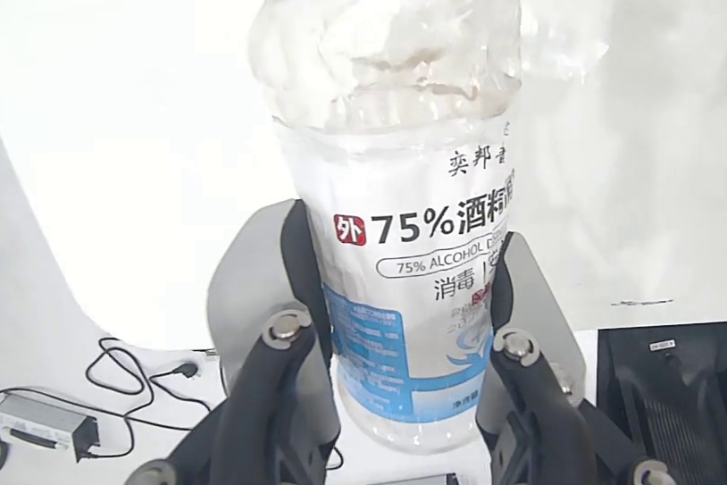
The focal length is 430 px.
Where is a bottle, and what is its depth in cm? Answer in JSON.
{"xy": [385, 41], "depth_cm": 8.2}
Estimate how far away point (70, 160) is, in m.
0.230
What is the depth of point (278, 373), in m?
0.083
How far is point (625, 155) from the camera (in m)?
0.220
